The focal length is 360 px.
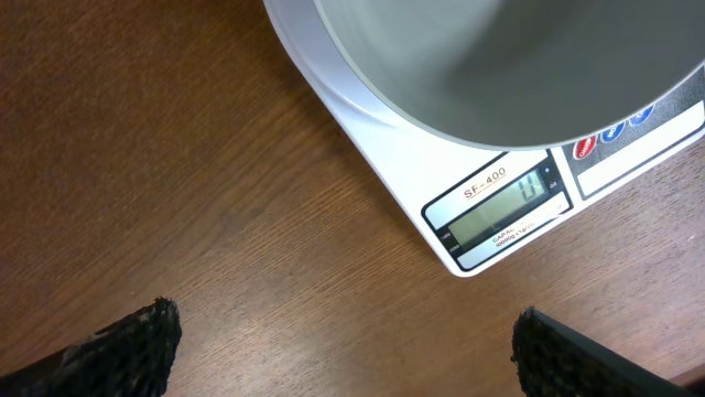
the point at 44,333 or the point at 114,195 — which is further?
the point at 44,333

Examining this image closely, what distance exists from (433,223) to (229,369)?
0.171 metres

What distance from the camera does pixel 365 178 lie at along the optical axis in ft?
0.630

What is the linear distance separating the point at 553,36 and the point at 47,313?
29.6cm

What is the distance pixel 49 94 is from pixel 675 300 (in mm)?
391

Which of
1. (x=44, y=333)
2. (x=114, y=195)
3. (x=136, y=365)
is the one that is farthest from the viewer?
(x=44, y=333)

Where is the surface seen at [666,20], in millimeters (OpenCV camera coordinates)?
(91, -52, 103)

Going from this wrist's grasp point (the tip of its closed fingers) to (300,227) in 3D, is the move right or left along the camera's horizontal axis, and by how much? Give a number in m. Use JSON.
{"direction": "left", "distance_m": 0.029}

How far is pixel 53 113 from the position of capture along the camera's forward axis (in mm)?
168

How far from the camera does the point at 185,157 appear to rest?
0.181 m

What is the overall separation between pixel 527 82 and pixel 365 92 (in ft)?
0.192

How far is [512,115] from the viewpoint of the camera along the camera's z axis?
11.4 cm

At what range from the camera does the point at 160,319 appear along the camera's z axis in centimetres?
8.5

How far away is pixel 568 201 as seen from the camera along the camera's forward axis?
7.43 inches

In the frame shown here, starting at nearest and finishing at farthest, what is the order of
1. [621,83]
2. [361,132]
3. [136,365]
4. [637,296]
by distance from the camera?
1. [136,365]
2. [621,83]
3. [361,132]
4. [637,296]

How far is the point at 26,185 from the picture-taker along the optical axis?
0.180 m

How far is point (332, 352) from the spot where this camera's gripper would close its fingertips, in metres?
0.161

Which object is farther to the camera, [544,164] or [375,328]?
[375,328]

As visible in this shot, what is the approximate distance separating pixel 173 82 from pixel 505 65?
145 mm

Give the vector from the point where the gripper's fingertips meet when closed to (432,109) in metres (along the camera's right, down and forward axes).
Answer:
(0.025, -0.061, 0.013)

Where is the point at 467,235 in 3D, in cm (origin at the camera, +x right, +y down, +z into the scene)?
(6.1, 1.9, 19.0)

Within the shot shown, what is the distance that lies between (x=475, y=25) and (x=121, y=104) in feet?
0.526

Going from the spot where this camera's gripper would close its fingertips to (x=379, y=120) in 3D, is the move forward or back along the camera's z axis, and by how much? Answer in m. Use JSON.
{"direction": "forward", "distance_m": 0.053}

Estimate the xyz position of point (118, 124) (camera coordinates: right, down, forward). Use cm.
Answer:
(-11.4, -3.6, 17.2)

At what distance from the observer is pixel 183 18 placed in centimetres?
15.6

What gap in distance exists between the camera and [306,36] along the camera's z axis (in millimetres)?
129

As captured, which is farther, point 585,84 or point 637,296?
point 637,296
